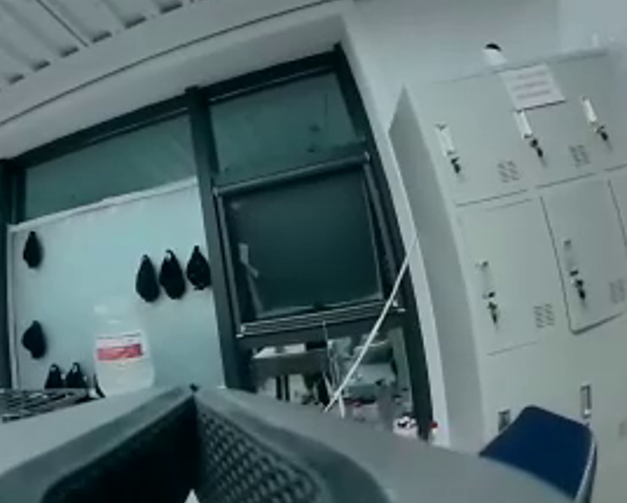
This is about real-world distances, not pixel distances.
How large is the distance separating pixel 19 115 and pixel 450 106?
8.389ft

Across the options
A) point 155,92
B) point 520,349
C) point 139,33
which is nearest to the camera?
point 520,349

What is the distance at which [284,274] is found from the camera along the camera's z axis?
2084mm

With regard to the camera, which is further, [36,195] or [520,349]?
[36,195]

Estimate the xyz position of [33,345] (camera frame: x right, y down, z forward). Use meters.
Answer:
(-1.870, 0.714, 1.914)

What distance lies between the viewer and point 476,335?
42.96 inches

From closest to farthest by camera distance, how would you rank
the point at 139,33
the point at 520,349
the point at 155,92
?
the point at 520,349 < the point at 139,33 < the point at 155,92

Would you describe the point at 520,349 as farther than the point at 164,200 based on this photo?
No

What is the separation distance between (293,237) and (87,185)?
60.03 inches

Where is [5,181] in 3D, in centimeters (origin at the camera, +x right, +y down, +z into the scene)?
(-238.6, -53.3, 205.3)

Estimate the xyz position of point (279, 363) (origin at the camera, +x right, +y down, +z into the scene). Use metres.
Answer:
(-0.168, 0.623, 1.949)

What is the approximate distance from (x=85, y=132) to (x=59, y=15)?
2.963 feet

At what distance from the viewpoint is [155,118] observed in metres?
2.086

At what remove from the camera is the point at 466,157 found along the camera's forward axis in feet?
3.745

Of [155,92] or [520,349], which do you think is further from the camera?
[155,92]

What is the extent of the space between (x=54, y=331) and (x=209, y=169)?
1.543m

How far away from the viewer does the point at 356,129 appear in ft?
6.763

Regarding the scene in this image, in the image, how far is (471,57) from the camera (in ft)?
5.459

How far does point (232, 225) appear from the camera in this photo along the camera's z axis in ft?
6.517

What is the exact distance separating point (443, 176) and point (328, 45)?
1.306 meters

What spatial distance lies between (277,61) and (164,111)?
806mm

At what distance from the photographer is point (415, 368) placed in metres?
1.877

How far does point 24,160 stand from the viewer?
2.124 m
